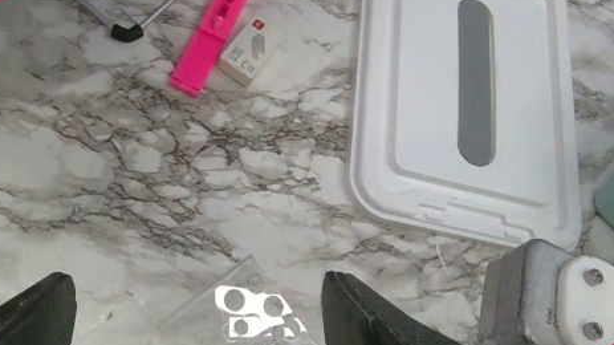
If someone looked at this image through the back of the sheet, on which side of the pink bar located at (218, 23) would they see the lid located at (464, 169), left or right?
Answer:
Left.
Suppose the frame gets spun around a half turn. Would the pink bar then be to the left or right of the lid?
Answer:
Right.
